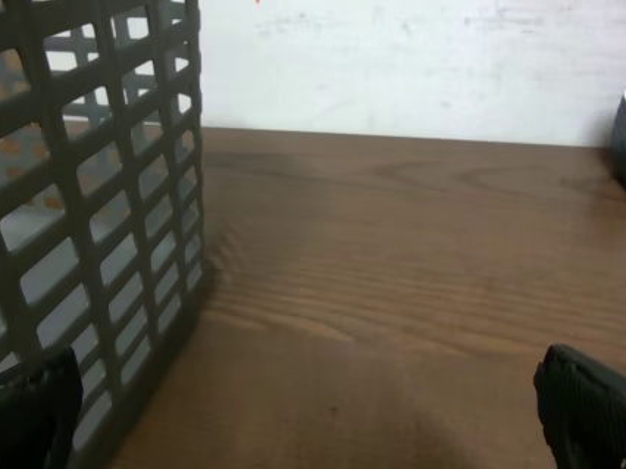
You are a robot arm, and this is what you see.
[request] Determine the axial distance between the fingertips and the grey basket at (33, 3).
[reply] 8.1 centimetres
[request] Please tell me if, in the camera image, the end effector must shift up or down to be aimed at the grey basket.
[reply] up
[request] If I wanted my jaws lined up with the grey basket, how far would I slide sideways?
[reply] left: 7.9 centimetres
